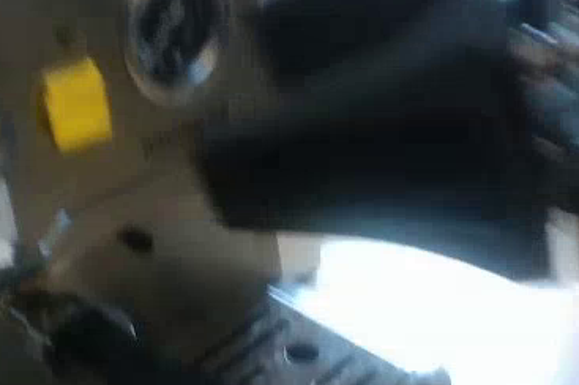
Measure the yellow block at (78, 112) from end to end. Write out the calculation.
Real size ≈ 2.4 cm
Edges: (63, 65), (89, 146)
Size in the image = √((89 − 63)² + (146 − 65)²) = 85 px
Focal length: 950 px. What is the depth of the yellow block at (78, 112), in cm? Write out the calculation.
Depth = focal length × real size / size in the image = 950 × 2.4 / 85 = 26.8 cm
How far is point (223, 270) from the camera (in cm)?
53.5
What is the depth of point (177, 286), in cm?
50.9
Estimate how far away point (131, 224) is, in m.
0.31
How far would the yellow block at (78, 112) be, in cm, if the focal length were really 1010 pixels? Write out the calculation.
Depth = focal length × real size / size in the image = 1010 × 2.4 / 85 = 28.5 cm
